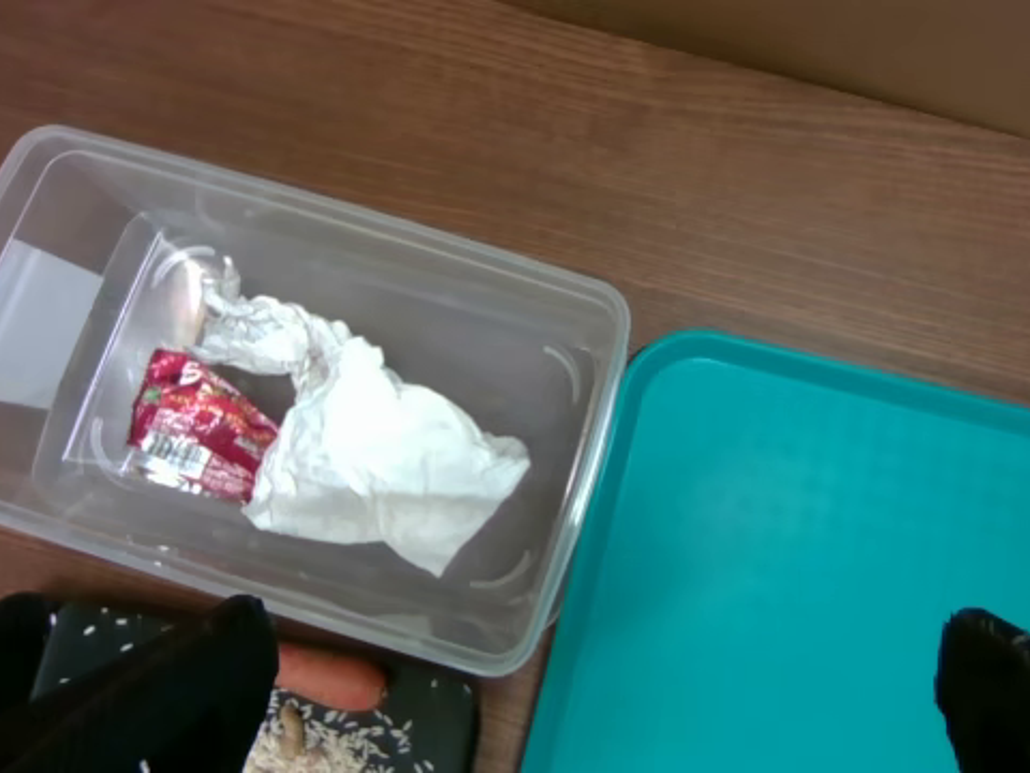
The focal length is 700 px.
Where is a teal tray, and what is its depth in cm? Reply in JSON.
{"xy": [837, 501], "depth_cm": 41.2}
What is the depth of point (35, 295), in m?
0.365
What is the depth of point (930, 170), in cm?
45.2
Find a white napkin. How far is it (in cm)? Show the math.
Position in the image: (385, 471)
Opposite edges: (265, 529), (382, 354)
Span in pixels = √((382 - 265)² + (529 - 354)²) = 211 px
Physical span ≈ 10.7 cm
Depth = focal length × physical span / span in pixels = 700 × 10.7 / 211 = 35.5 cm
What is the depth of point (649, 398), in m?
0.420
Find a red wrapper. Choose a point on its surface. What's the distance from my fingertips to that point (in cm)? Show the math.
Where the fingertips would meet: pixel (602, 635), depth ≈ 9.5 cm
Red wrapper: pixel (204, 432), depth ≈ 38.1 cm
Ahead = object depth - fingertip depth = 38.1 - 9.5 = 28.6 cm
Right of the fingertips ≈ -22.1 cm
Down from the fingertips ≈ -0.9 cm
Distance = √(ahead² + right² + down²) = √(28.6² + (-22.1)² + (-0.9)²) = 36.2 cm
